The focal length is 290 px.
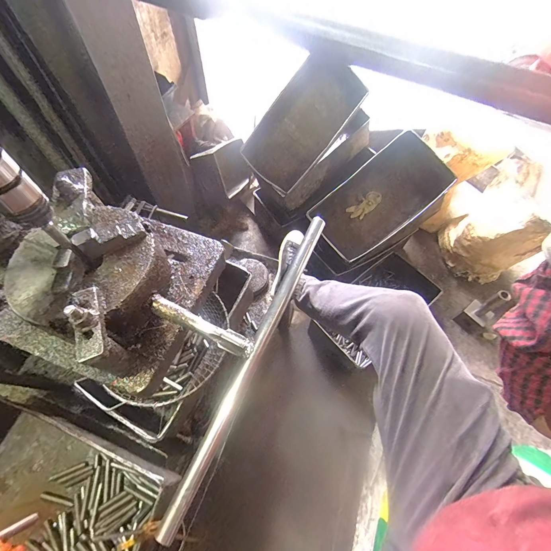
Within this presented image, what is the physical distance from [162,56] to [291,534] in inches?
92.29

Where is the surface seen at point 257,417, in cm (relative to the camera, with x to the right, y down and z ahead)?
(-7.8, 61.5, 125.2)

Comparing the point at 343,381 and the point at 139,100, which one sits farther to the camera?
the point at 343,381

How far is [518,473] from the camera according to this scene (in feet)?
1.46

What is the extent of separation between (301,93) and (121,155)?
2.818 feet

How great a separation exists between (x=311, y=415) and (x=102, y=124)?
1412 mm

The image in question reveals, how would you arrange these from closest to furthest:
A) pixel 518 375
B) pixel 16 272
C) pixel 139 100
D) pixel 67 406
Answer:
pixel 518 375 → pixel 16 272 → pixel 67 406 → pixel 139 100

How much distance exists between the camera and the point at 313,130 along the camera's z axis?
4.900 feet

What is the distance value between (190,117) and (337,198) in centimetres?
87.6

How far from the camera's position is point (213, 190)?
1.63m

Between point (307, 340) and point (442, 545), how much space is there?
1.06m

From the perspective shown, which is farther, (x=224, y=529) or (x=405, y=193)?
(x=405, y=193)

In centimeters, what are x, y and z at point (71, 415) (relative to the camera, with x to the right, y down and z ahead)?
(-48.8, 33.3, 69.0)

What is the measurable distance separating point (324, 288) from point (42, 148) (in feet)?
3.49

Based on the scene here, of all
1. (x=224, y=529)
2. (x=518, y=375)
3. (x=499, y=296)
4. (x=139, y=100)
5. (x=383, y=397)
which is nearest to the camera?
(x=518, y=375)

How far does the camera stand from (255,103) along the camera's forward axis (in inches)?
79.56

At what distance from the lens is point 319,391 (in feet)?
4.19

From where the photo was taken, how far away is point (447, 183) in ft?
4.20

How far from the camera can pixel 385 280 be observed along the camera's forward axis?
1.54m

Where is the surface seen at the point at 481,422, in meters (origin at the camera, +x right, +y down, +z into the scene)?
(0.333, 0.238, 0.468)

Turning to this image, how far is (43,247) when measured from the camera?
0.41 metres

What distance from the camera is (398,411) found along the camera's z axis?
52.8 cm

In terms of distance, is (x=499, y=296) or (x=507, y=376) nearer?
(x=507, y=376)
